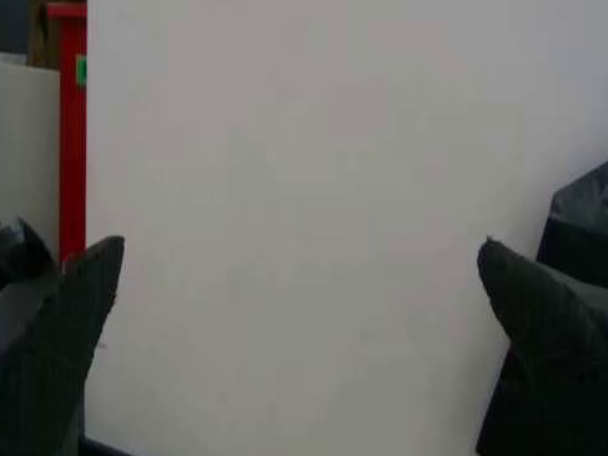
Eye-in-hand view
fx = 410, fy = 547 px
what is distance of pixel x=48, y=246 to the camera
Measure in millimeters. -> Somewhere near 792 mm.
Estimate the depth separation of pixel x=28, y=245 relative to pixel x=147, y=51. Measure in millimeters. -> Pixel x=28, y=245 sits 152 mm further back.
For this image, determine the depth of pixel x=279, y=289. Measure in millimeters. -> Looks like 559 mm.
How far back from the lens is pixel x=116, y=342, in millimeters? -> The depth is 615 mm.
Guess how far pixel x=594, y=0 is from the lens. Measure in millimeters. -> Estimated at 456 mm.
Estimate the distance from the camera to pixel x=426, y=410. Measure in millimeters. -> I'd say 554 mm.
